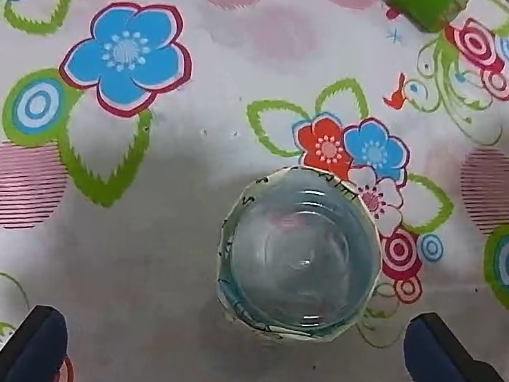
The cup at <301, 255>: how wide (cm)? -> 6
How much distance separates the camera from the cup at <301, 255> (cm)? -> 15
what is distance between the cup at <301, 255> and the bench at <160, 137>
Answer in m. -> 0.12
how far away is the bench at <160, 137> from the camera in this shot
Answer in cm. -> 24
